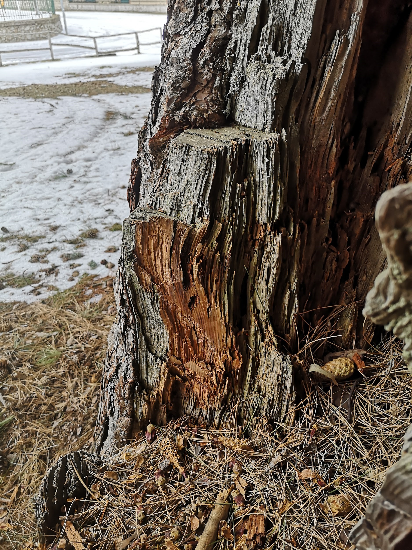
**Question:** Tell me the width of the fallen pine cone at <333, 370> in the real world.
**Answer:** about 3.4 centimeters

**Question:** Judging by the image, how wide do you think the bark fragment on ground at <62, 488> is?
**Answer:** about 6.0 centimeters

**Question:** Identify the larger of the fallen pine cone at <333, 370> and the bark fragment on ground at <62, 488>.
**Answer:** the bark fragment on ground

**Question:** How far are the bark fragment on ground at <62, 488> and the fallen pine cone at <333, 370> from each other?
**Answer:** about 42.7 centimeters

